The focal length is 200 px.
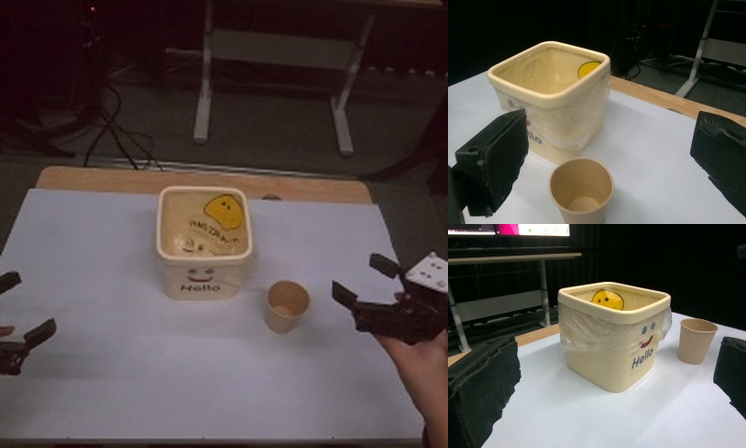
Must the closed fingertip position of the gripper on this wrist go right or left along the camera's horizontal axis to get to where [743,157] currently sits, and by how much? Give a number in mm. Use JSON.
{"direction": "right", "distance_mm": 42}

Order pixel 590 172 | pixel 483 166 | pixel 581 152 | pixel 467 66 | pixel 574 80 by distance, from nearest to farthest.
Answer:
pixel 483 166 < pixel 590 172 < pixel 581 152 < pixel 574 80 < pixel 467 66

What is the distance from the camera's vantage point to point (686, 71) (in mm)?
1950

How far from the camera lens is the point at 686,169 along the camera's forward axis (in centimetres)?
34.2

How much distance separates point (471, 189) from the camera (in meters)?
0.062

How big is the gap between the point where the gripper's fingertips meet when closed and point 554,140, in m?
0.192

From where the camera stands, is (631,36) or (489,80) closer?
(489,80)

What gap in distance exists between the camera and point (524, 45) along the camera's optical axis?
129.6cm

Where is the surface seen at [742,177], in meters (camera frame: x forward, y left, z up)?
(0.067, -0.047, -0.021)

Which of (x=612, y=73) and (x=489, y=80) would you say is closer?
(x=489, y=80)

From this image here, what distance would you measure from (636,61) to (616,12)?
0.597 meters

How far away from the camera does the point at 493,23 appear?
1085 millimetres

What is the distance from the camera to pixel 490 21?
3.498ft

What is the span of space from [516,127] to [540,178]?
10.89 inches

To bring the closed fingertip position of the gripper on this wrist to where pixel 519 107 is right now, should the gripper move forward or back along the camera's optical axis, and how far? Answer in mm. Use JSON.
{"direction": "forward", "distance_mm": 183}

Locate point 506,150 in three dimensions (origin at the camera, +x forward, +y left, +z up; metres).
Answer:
(0.071, 0.032, -0.013)

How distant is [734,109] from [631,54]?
0.992m

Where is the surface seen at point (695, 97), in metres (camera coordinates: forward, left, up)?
(1.634, -0.778, 0.115)

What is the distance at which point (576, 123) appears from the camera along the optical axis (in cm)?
29.0

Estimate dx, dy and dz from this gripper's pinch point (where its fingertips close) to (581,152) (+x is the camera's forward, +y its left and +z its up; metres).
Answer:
(0.258, 0.033, -0.068)

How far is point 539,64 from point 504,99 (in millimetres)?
118

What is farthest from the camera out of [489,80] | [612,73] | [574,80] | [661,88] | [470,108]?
[612,73]

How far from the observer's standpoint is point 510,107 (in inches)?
12.32

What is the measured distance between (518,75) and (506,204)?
0.214 meters

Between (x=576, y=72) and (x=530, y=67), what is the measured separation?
0.289 ft

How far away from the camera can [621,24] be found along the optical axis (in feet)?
5.345

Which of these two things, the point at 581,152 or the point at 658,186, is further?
the point at 581,152
